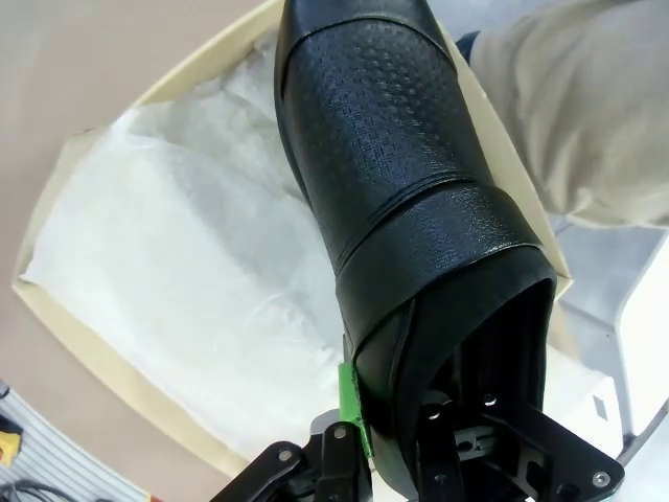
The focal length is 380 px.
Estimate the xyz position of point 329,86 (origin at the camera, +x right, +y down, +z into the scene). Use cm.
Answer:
(-0.4, -6.3, 11.8)

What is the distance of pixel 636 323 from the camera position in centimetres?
59.3

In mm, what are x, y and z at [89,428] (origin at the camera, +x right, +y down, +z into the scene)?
(-320, 199, 374)

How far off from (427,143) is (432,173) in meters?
0.011

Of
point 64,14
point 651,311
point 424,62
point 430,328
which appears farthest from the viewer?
point 651,311

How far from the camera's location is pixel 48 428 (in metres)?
0.364

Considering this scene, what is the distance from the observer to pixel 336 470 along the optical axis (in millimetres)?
87

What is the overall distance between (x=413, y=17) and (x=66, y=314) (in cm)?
37.6

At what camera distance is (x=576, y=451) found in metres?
0.078

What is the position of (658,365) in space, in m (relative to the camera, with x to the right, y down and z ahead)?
(0.799, 0.239, 0.696)

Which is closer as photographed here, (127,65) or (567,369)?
(127,65)

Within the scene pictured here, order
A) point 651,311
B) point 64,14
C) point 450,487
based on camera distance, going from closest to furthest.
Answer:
point 450,487
point 64,14
point 651,311

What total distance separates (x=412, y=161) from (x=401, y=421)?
0.249 ft

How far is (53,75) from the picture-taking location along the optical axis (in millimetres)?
244

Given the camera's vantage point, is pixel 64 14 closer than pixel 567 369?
Yes

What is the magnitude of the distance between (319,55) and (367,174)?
0.050m

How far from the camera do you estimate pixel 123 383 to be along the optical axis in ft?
1.115

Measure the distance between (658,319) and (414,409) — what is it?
85.9cm

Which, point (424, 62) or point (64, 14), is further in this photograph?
point (64, 14)

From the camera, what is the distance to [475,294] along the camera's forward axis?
0.309 ft

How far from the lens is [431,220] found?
101 millimetres

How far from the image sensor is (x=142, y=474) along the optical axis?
16.42 inches

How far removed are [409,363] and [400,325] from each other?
1.0 cm
